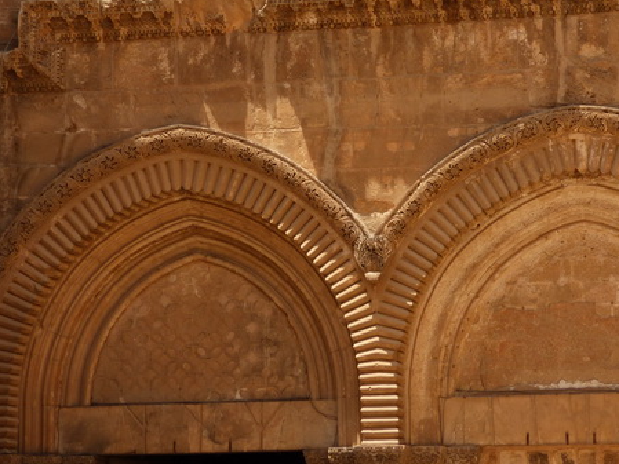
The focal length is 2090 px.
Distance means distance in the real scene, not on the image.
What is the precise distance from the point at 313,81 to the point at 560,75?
204 cm

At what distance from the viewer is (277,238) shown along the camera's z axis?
1748 cm

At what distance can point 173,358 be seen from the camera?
58.4ft

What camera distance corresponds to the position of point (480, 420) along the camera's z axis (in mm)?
17078

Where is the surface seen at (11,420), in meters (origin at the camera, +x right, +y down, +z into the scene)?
(-2.48, 1.57, 17.48)

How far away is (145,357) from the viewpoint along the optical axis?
703 inches

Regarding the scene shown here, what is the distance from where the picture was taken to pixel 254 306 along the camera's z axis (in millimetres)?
17730

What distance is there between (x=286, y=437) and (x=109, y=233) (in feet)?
7.46

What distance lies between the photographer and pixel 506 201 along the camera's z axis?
17023 mm

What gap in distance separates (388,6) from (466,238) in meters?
2.02

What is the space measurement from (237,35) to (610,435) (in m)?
4.53

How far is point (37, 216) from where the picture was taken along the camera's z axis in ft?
57.4

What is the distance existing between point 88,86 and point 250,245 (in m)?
1.93

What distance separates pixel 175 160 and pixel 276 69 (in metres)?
1.13

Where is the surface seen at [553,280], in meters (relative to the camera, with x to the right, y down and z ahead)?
(2.01, 0.40, 17.22)

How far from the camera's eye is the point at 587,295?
17.2 meters

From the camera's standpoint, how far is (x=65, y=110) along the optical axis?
58.2ft

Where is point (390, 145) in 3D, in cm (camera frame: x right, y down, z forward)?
(67, -71, 1718)
